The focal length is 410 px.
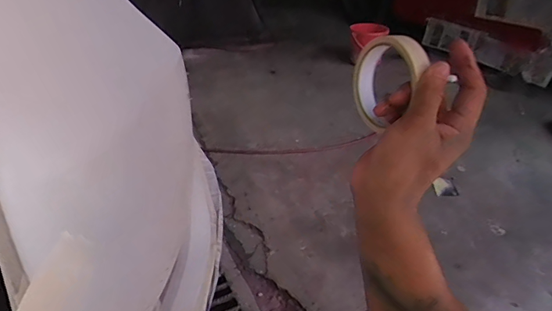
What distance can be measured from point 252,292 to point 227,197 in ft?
1.38

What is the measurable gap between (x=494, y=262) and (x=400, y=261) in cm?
123.3

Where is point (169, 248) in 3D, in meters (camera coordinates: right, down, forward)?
(-0.128, 0.112, 0.490)

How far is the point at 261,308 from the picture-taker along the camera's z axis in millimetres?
1140

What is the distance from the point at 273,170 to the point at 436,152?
125.9cm

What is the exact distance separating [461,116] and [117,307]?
35.1 centimetres

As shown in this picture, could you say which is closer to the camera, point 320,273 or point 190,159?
point 190,159

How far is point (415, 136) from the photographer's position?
33.4 cm

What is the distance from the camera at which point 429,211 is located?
1446 millimetres

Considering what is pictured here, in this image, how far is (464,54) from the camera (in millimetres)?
351

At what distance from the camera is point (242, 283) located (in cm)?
120.1

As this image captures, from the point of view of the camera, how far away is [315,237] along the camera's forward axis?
4.386ft

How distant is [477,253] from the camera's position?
1.39 m

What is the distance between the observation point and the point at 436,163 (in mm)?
339

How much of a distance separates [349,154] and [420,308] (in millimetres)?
1302

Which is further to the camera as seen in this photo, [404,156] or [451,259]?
[451,259]

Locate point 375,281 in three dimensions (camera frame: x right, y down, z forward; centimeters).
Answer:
(9.2, 11.6, 37.7)

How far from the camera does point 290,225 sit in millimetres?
1404

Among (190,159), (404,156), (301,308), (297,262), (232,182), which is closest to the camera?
(404,156)

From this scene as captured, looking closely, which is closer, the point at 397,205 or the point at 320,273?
the point at 397,205

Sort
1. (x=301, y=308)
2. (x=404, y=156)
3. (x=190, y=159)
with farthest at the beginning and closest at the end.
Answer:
(x=301, y=308) → (x=190, y=159) → (x=404, y=156)

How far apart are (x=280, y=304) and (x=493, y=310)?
0.60 m

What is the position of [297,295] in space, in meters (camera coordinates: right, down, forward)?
(0.062, 0.398, 1.158)
